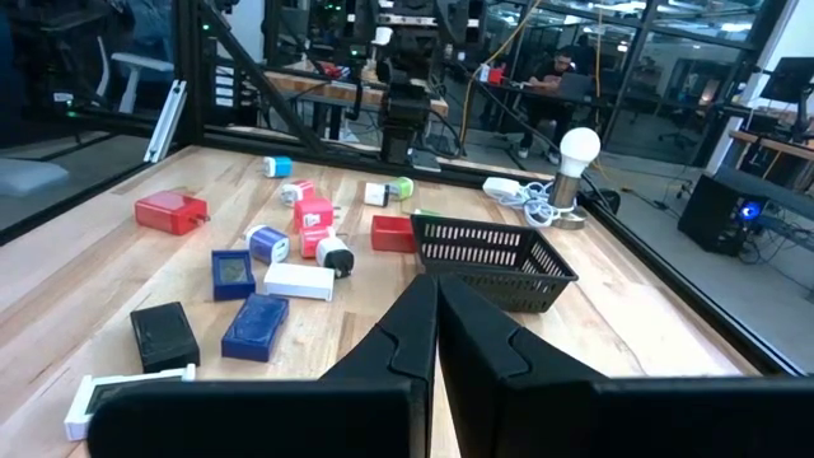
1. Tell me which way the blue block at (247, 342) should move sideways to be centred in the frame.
right
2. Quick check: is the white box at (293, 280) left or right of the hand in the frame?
left
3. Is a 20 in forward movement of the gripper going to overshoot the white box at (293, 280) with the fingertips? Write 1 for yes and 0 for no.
1
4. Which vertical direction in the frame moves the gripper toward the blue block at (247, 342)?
down
